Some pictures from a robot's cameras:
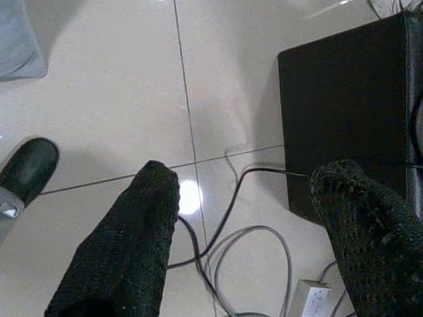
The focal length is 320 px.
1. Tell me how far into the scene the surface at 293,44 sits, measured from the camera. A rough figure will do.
31 inches
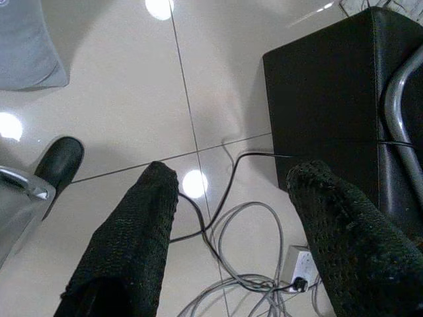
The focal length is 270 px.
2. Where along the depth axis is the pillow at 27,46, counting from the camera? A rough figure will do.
16 inches
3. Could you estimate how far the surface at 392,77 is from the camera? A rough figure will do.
18 inches
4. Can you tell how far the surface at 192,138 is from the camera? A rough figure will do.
27 inches
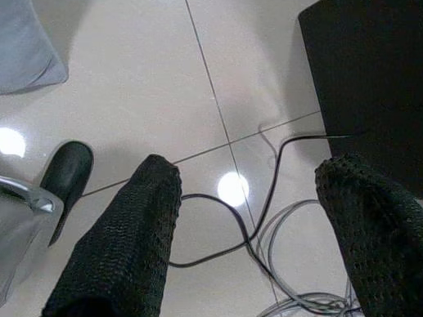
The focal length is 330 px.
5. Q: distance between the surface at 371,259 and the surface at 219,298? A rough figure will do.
28 inches
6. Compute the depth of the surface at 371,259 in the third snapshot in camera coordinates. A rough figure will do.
3 inches
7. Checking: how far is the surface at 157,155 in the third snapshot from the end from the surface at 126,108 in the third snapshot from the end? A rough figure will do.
5 inches
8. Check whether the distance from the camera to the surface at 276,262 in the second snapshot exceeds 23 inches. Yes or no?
yes
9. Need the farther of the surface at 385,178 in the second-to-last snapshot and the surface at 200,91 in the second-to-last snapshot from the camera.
the surface at 200,91 in the second-to-last snapshot
